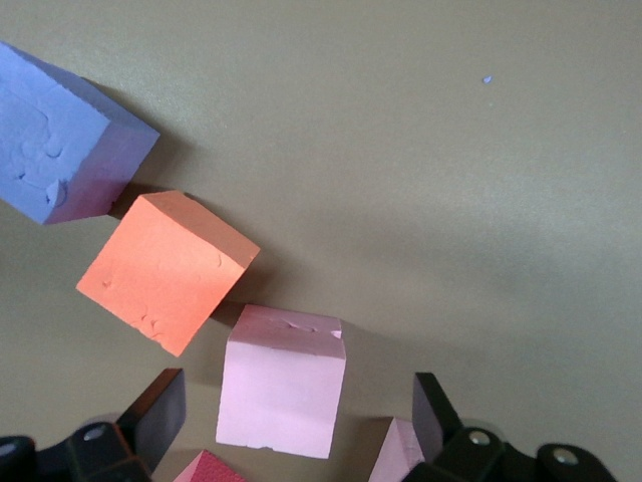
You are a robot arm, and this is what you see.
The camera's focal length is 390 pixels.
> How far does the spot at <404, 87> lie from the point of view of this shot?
23.4 cm
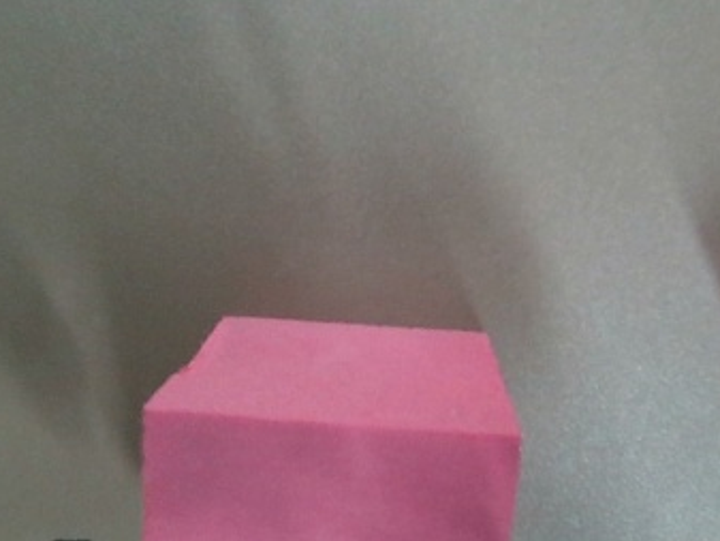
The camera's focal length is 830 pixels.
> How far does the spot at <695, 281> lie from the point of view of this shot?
18.1 cm
